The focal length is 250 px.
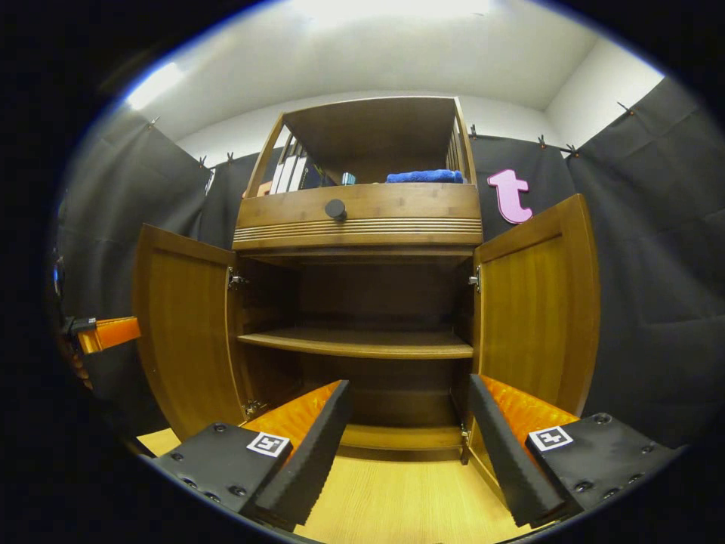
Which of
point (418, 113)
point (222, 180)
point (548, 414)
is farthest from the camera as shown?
point (222, 180)

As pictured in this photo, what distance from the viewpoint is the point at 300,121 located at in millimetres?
718

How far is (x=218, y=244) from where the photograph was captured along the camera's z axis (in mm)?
1048

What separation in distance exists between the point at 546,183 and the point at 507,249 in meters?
0.981

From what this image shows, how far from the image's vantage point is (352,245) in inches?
18.97

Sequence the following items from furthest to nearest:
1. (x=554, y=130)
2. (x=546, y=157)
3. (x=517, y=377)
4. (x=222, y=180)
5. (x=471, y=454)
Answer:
(x=554, y=130), (x=222, y=180), (x=546, y=157), (x=471, y=454), (x=517, y=377)

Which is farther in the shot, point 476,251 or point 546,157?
point 546,157

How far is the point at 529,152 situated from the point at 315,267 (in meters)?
1.245

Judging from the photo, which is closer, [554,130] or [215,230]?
[215,230]

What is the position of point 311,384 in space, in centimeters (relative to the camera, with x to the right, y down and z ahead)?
(-21.3, 48.2, 82.4)

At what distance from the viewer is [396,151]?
90.3 centimetres

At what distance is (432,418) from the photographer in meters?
0.579

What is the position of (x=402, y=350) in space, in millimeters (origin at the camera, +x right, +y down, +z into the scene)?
(82, 194, 497)

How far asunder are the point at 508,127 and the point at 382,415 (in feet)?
9.190

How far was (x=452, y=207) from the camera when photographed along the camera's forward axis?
17.96 inches

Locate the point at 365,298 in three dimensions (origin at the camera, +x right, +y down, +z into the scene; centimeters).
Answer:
(0.8, 10.5, 85.8)

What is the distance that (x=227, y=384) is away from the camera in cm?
43.7

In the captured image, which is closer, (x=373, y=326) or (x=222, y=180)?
(x=373, y=326)

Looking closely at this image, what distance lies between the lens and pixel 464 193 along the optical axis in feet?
1.503

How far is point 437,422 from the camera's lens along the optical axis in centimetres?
54.6

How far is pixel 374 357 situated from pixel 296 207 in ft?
1.329

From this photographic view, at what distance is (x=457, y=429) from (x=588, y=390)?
527 mm

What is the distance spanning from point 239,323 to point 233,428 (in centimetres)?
52.0
